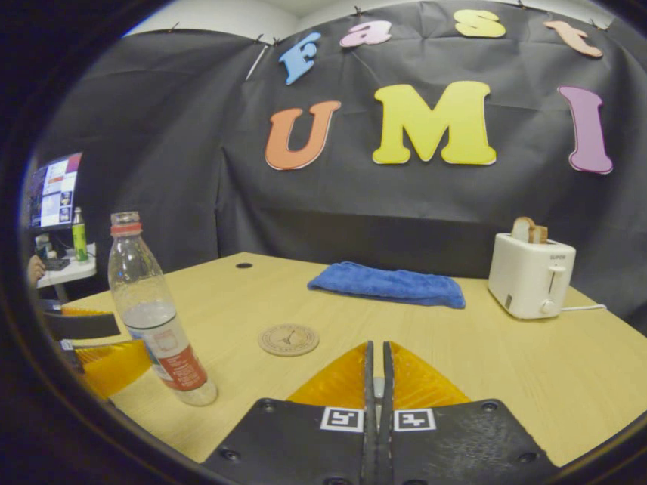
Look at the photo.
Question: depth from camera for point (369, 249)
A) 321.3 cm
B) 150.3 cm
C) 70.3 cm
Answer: C) 70.3 cm

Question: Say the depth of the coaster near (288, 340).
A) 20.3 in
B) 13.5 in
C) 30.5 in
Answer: B) 13.5 in

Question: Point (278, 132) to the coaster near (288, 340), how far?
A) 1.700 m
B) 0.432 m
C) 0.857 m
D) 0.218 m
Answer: C) 0.857 m

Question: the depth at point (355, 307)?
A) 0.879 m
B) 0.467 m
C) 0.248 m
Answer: B) 0.467 m

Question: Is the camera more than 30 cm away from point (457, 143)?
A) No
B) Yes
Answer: B) Yes

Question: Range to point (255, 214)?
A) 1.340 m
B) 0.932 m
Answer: B) 0.932 m

